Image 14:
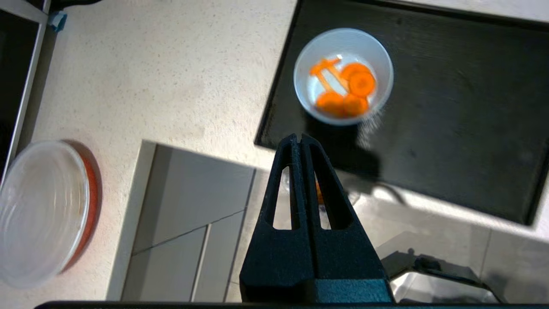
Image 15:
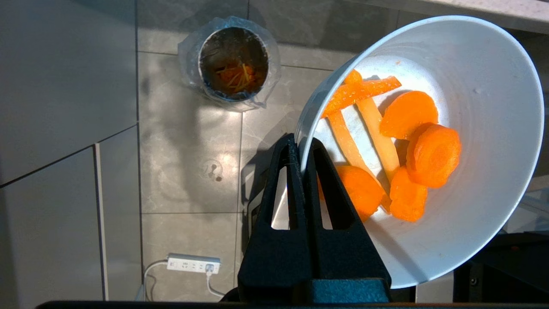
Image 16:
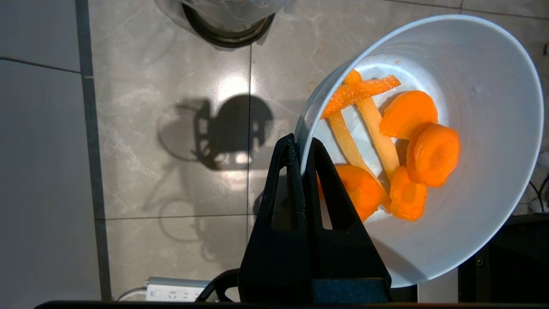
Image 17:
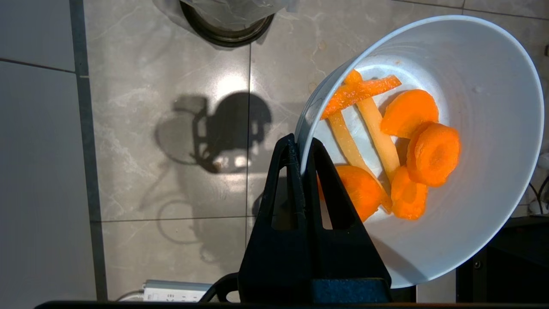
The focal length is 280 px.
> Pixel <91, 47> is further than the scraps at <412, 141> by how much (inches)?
That's about 18.3 in.
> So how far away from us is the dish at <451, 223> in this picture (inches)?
Around 5.9 in.
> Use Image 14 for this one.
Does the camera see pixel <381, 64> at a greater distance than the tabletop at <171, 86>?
No.
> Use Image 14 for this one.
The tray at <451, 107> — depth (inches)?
Roughly 14.0 in from the viewpoint.
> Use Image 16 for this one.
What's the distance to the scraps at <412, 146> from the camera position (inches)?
5.6 in or so.
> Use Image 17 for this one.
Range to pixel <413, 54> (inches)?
Its depth is about 5.2 in.
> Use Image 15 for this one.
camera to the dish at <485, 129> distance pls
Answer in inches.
Looks like 5.4 in.
